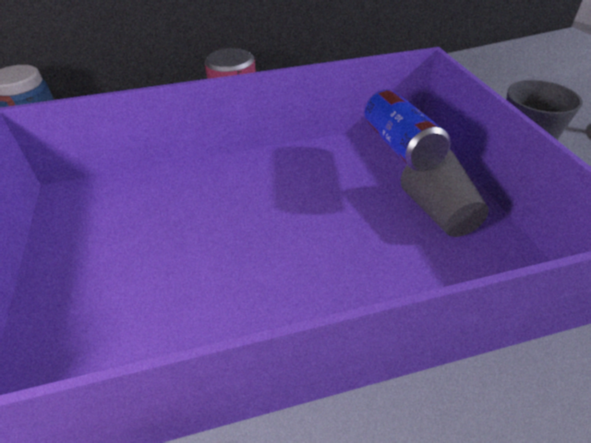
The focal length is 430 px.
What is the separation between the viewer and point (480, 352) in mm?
403

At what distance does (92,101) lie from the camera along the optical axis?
0.543m

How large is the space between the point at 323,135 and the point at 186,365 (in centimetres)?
46.4

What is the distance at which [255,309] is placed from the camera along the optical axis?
445mm

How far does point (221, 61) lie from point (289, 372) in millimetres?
475

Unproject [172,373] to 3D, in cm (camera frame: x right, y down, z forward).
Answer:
(-8.3, 10.2, 28.7)

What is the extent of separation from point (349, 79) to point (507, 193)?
26.5cm

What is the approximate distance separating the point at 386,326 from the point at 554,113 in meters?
0.400

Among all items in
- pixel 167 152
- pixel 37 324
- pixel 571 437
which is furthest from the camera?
pixel 167 152

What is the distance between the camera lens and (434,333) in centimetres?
35.0

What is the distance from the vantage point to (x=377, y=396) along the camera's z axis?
0.381 m

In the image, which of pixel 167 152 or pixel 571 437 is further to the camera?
pixel 167 152

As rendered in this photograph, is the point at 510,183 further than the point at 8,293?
Yes

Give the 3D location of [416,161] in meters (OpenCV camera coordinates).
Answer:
(0.134, -0.066, 0.472)

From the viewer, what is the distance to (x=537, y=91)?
608 mm

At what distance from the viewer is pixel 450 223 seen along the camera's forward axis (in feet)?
1.563

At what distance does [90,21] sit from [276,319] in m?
0.516

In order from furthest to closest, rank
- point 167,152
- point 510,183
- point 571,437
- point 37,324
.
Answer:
point 167,152 > point 510,183 > point 37,324 > point 571,437

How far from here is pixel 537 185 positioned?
0.480 meters

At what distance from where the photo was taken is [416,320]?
1.073ft

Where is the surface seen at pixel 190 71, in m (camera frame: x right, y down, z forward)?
(-0.178, -0.255, 0.726)

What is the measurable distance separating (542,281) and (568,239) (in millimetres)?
150
